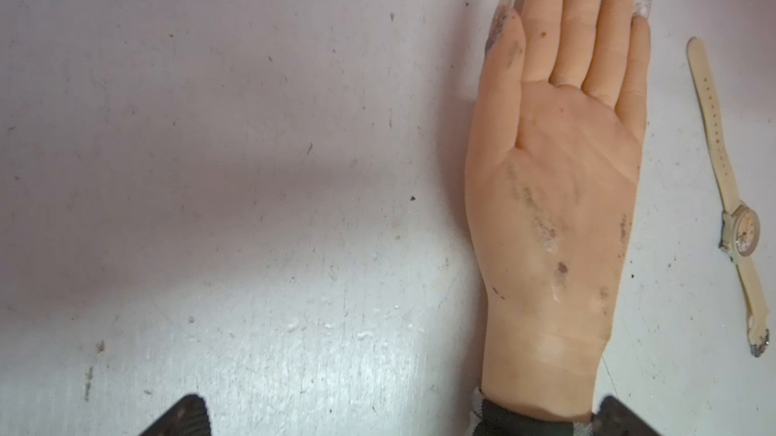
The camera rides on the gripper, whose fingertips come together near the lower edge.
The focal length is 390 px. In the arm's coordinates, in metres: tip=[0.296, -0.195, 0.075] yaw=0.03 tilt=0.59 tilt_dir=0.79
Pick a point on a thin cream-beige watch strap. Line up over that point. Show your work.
Thin cream-beige watch strap: pixel (698, 59)
Where the gripper would land: (321, 327)
Error right in the picture ≈ 0.229 m
Error up in the picture ≈ 0.115 m
Picture right, in the arm's axes = (cos(yaw), sin(yaw)) = (cos(0.03), sin(0.03)) = (1.000, 0.030)
Picture up, in the arm's axes = (-sin(yaw), cos(yaw)) = (-0.030, 1.000)
Move = error right × picture right + error up × picture up = 0.229 × (1.000, 0.030) + 0.115 × (-0.030, 1.000) = (0.226, 0.122) m
Target = tip + move = (0.296, -0.195) + (0.226, 0.122) = (0.522, -0.073) m
Length of the move = √(0.226² + 0.122²) = 0.257 m
Lined up already (within 0.02 m)? 0.257 ≥ 0.02, so no
